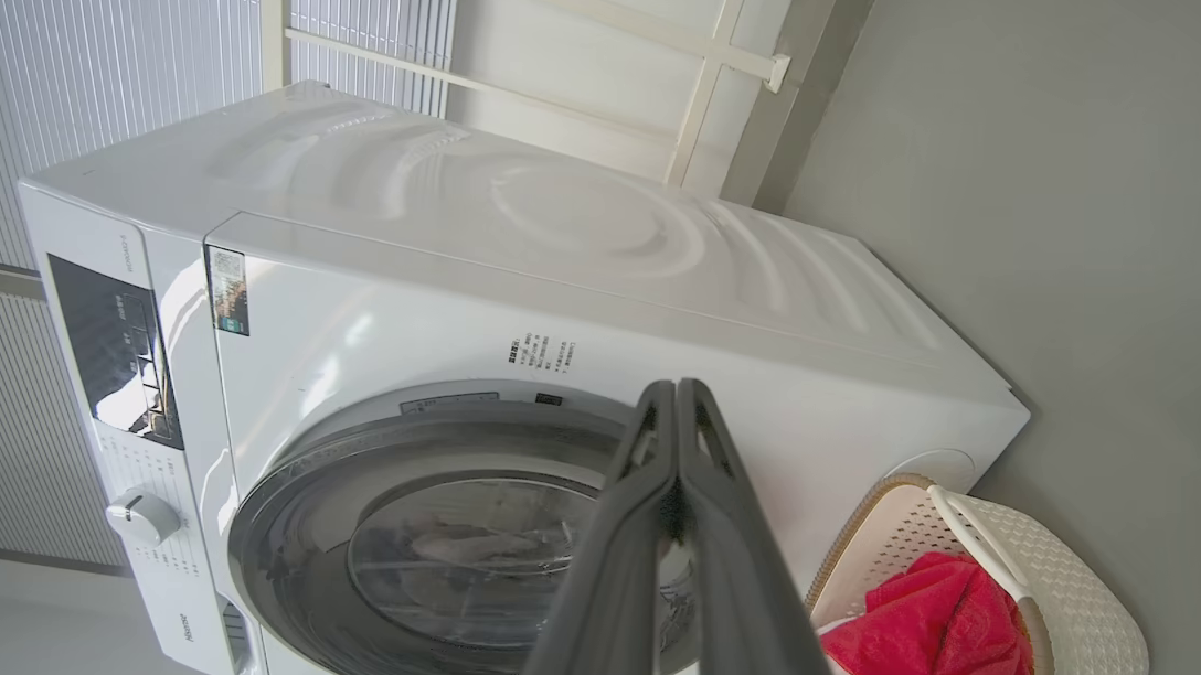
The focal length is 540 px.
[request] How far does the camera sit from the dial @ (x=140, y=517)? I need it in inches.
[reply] approx. 18.3 inches
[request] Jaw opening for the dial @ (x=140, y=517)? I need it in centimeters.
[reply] approx. 5.1 centimeters
